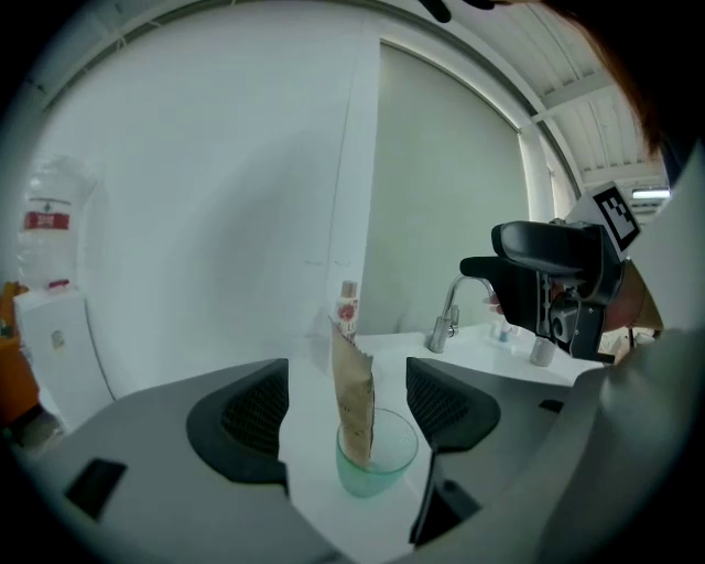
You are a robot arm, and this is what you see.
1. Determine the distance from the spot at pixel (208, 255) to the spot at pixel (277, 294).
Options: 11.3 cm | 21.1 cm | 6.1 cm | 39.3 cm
21.1 cm
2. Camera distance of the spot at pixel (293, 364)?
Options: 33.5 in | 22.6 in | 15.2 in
15.2 in
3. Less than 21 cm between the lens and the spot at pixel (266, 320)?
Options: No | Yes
No
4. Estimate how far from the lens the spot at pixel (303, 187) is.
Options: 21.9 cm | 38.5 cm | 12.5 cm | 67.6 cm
38.5 cm
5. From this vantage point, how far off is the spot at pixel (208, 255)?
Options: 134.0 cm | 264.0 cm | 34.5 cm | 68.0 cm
34.5 cm
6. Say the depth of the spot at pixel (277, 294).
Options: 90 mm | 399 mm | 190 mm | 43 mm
399 mm
